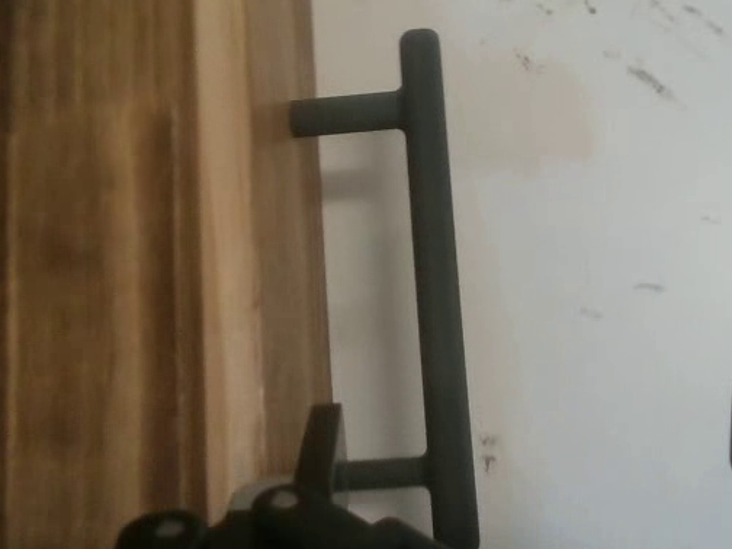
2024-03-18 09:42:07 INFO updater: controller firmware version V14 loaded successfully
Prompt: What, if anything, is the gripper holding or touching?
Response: The gripper is beside the lower part of the dark handle, but it is not clear whether it is touching it.

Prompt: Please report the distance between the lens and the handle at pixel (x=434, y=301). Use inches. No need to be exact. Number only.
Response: 12

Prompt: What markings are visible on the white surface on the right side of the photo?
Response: Dark smudges and scuffs

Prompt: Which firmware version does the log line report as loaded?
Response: The log line reports that firmware version V14 was loaded.

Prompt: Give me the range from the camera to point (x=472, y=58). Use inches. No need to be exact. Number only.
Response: 15

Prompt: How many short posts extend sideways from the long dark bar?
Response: Two short posts extend from the bar.

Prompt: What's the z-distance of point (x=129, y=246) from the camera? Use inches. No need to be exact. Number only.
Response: 10

